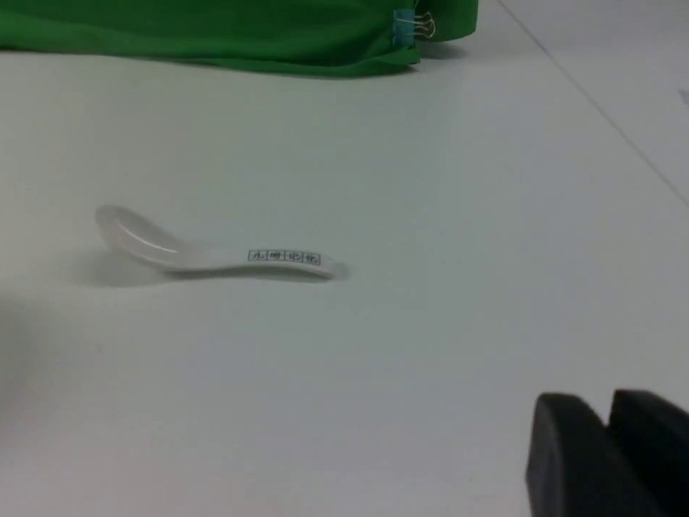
Could you estimate how much farther point (559, 37) is from the camera than point (368, 339)? -> Roughly 43.5 centimeters.
I'd like the distance from the camera to point (72, 123). -> It's roughly 48.9 centimeters from the lens.
Point (72, 123) is how far from point (74, 108)? -> I'd say 2.7 centimeters.
camera-to-point (347, 101) minus camera-to-point (39, 449)? -> I'd say 30.4 centimeters.
How do point (385, 212) and point (74, 108) compare, which is closer to the camera? -> I'd say point (385, 212).
